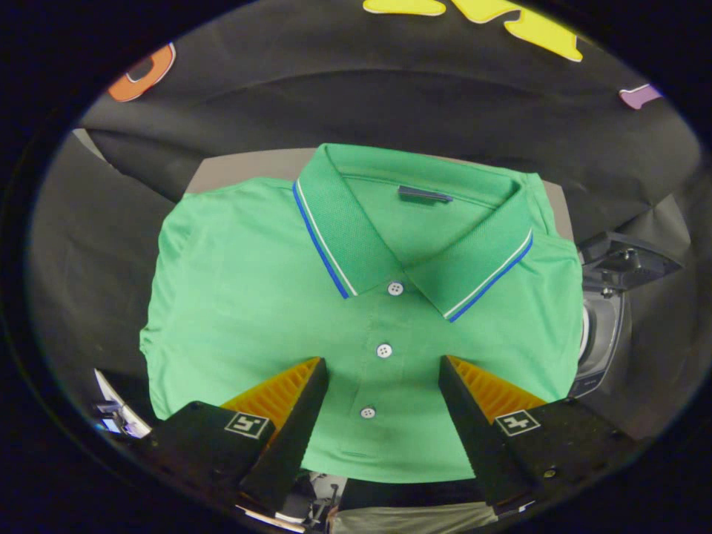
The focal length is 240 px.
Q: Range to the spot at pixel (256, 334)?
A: 13.4 cm
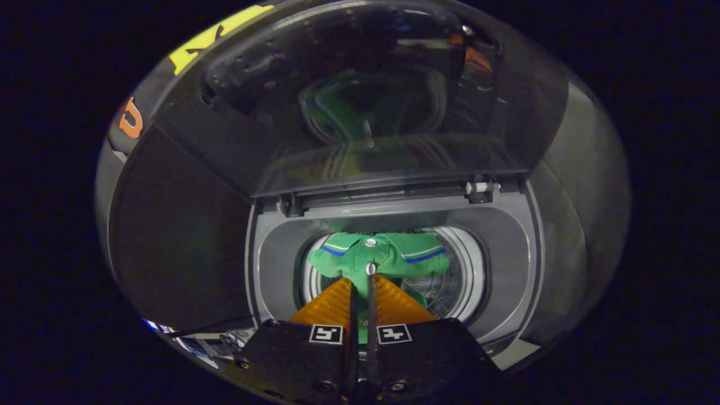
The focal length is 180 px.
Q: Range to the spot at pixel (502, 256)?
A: 14.9 cm
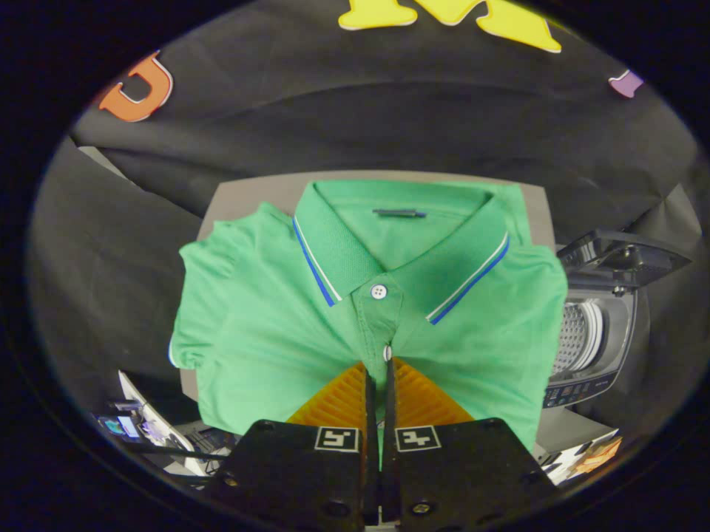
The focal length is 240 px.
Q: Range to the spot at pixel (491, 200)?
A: 15.2 cm
